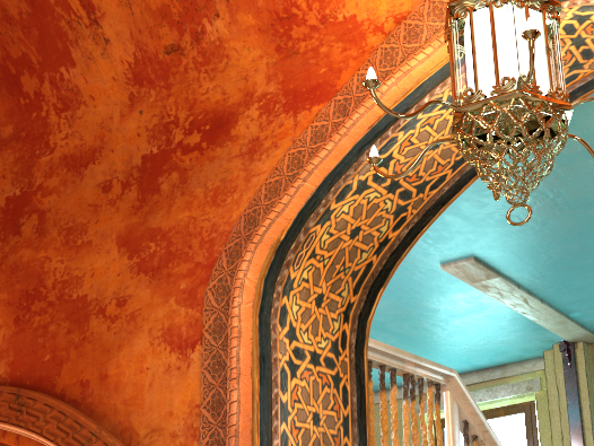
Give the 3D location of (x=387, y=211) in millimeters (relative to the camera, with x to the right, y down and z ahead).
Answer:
(533, -70, 5917)

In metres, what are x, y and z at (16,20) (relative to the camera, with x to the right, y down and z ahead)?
(-1.59, -1.19, 6.51)

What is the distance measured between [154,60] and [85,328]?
1586 millimetres

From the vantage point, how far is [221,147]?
585cm

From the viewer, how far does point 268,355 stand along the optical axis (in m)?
5.38

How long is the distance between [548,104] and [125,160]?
10.7 feet

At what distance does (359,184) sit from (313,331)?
0.89 metres

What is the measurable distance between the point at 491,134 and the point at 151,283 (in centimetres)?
277

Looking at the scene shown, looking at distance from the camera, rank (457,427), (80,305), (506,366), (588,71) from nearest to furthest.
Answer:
(588,71) → (80,305) → (457,427) → (506,366)

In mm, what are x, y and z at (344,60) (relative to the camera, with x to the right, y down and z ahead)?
(253, -901, 5538)

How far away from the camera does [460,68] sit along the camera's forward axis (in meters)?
3.69

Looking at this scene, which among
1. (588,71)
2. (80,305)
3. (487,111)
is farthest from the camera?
(80,305)

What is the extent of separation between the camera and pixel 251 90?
584 centimetres

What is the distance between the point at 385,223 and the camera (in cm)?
597

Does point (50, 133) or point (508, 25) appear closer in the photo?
point (508, 25)

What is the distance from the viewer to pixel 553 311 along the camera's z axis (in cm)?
1037

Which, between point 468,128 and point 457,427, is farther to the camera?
point 457,427

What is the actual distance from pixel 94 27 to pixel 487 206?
10.3 ft

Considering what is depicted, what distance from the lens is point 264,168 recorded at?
5.62 m

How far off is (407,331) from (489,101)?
25.2 ft

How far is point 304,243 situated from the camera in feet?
18.4

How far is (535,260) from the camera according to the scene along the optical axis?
352 inches

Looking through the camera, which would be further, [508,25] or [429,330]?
[429,330]
